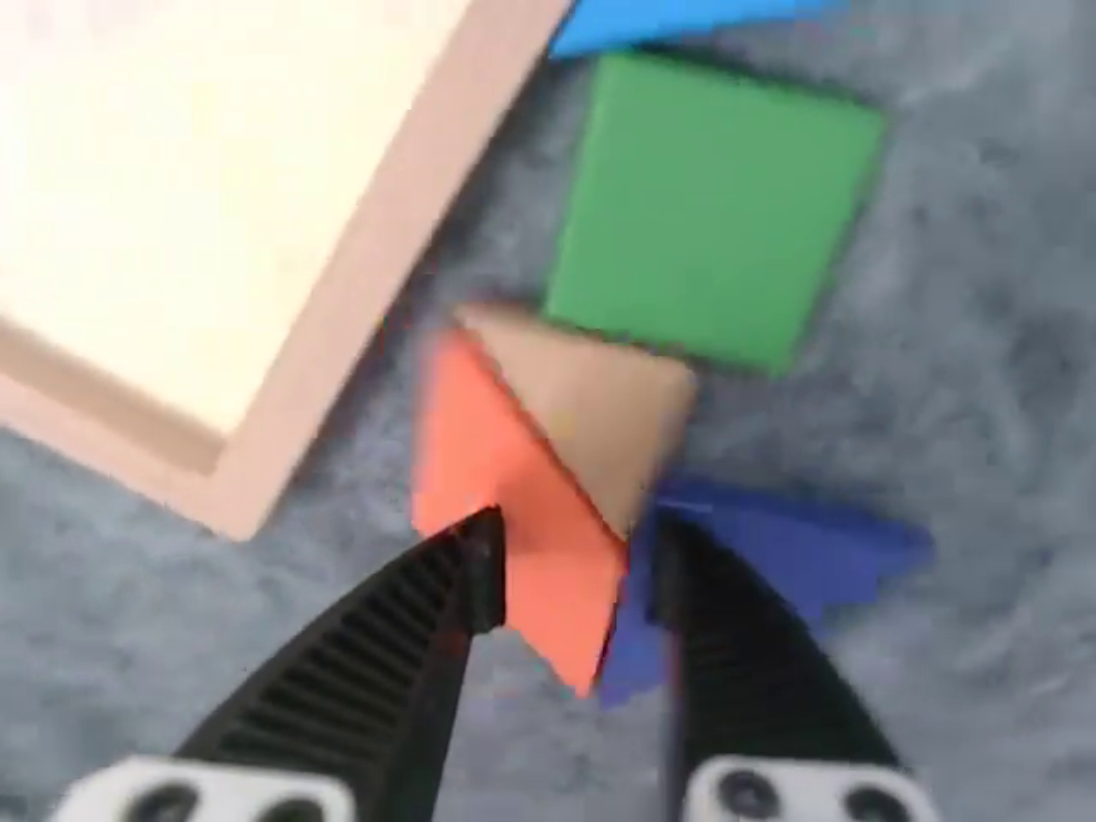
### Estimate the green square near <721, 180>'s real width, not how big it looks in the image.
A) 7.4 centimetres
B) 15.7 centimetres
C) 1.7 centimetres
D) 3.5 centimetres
D

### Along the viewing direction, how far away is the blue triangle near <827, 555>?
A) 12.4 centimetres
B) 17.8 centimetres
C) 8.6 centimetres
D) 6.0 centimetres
A

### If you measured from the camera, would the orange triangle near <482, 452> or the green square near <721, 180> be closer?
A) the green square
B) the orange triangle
A

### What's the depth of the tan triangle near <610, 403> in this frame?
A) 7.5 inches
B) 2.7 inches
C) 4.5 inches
C

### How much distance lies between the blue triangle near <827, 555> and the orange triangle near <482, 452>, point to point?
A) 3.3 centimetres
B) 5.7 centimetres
B

